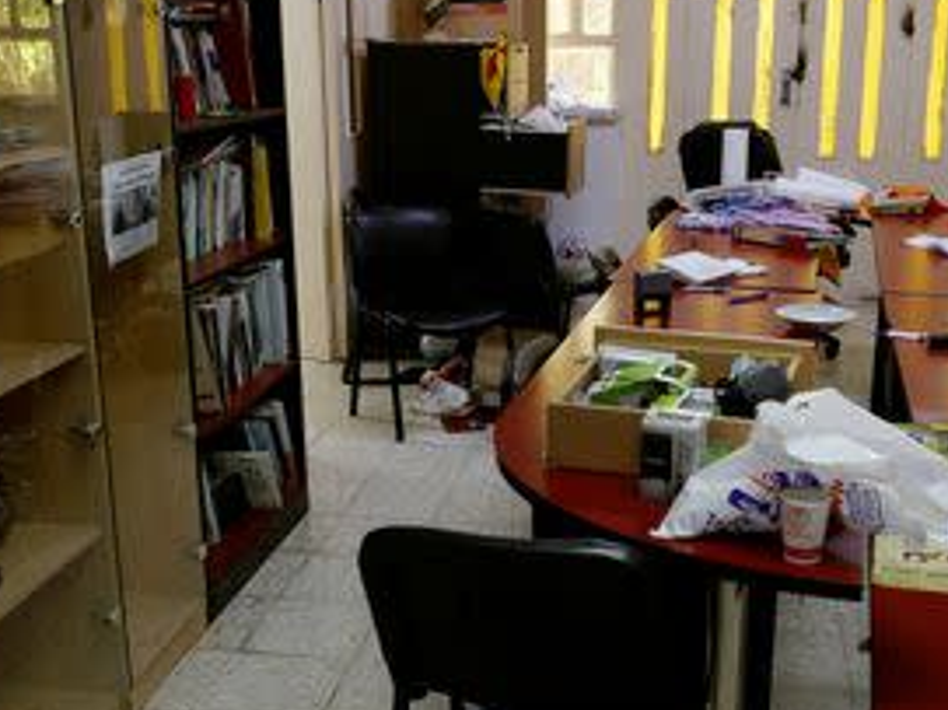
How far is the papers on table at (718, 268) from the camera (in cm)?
350.0
